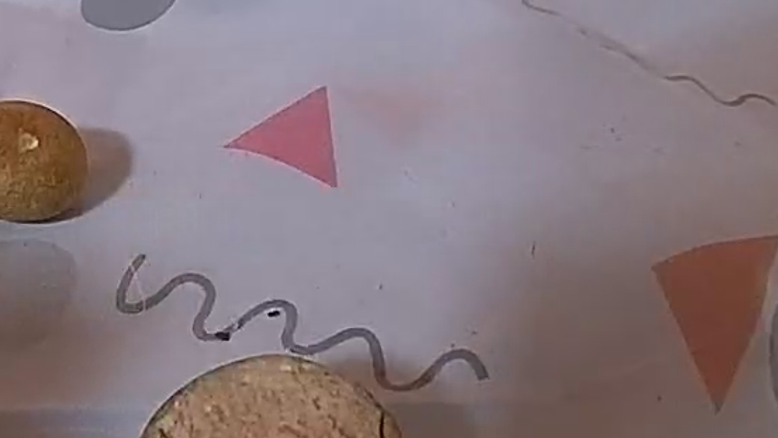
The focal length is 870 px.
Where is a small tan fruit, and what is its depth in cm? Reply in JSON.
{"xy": [16, 158], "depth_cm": 16.8}
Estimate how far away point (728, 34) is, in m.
0.206
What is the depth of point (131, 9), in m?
0.231
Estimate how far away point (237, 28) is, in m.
0.219
